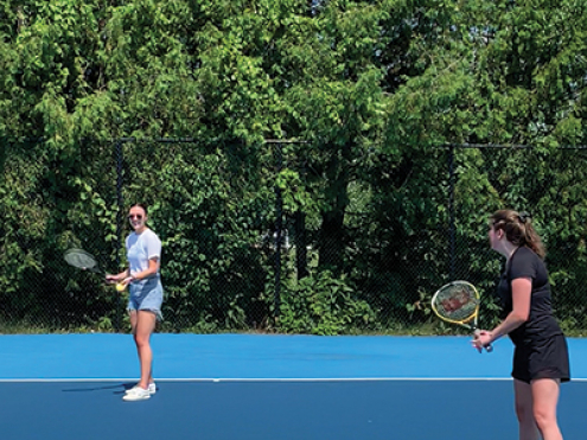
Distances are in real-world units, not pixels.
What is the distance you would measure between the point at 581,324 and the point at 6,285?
7.69 metres

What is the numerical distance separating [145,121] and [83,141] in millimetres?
895

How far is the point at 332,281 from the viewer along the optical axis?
47.2 ft

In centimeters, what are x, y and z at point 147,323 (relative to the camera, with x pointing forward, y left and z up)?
(915, 124, -88)

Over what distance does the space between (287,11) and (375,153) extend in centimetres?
225

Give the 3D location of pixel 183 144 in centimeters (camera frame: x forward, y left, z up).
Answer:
(1425, 146, 100)

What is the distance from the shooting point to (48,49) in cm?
1388

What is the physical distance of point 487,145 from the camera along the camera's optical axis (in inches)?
558

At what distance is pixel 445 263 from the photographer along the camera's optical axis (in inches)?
572

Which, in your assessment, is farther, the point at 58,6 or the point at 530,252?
the point at 58,6

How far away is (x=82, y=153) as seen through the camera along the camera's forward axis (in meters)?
14.3

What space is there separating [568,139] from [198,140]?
487 centimetres

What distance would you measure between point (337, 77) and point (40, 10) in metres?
3.99

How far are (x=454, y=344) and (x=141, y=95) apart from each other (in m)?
5.21

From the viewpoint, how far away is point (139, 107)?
47.1ft

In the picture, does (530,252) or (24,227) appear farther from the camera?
(24,227)

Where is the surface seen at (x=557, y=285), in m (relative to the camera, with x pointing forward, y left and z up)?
(14.53, -3.53, -0.87)

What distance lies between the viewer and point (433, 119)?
14083 millimetres

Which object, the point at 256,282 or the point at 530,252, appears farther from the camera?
the point at 256,282

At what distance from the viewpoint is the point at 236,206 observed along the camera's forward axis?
46.7 ft

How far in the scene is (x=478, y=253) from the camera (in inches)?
568
